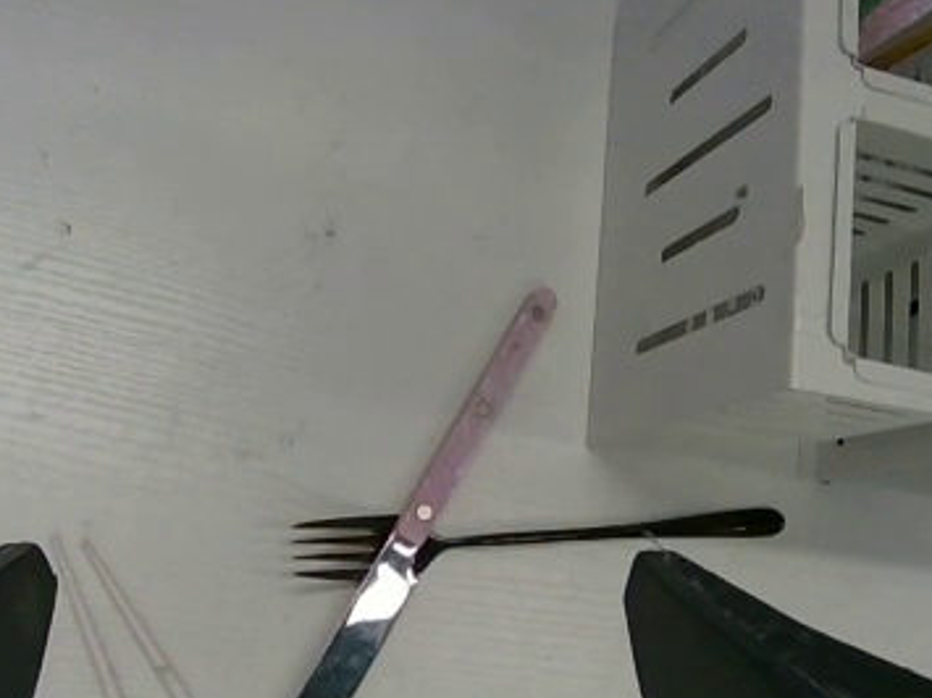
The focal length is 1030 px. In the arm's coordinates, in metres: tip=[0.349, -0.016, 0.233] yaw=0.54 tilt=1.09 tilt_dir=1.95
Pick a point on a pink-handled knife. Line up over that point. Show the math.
Pink-handled knife: pixel (392, 570)
Going straight down, the gripper lands at: (177, 607)
Error right in the picture ≈ 0.076 m
Error up in the picture ≈ 0.015 m
Picture right, in the arm's axes = (cos(yaw), sin(yaw)) = (cos(0.54), sin(0.54)) = (0.858, 0.514)
Picture up, in the arm's axes = (-sin(yaw), cos(yaw)) = (-0.514, 0.858)
Move = error right * picture right + error up * picture up = 0.076 * (0.858, 0.514) + 0.015 * (-0.514, 0.858) = (0.057, 0.052) m
Target = tip + move = (0.349, -0.016) + (0.057, 0.052) = (0.406, 0.036) m
Distance to move = sqrt(0.057^2 + 0.052^2) = 0.077 m
Already lined up (within 0.02 m)? 0.077 >= 0.02, so no
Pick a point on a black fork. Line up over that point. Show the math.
Black fork: pixel (597, 528)
Going straight down, the gripper lands at: (177, 607)
Error right in the picture ≈ 0.160 m
Error up in the picture ≈ 0.034 m
Picture right, in the arm's axes = (cos(yaw), sin(yaw)) = (cos(0.54), sin(0.54)) = (0.858, 0.514)
Picture up, in the arm's axes = (-sin(yaw), cos(yaw)) = (-0.514, 0.858)
Move = error right * picture right + error up * picture up = 0.160 * (0.858, 0.514) + 0.034 * (-0.514, 0.858) = (0.120, 0.111) m
Target = tip + move = (0.349, -0.016) + (0.120, 0.111) = (0.469, 0.095) m
Distance to move = sqrt(0.120^2 + 0.111^2) = 0.163 m
Already lined up (within 0.02 m)? 0.163 >= 0.02, so no
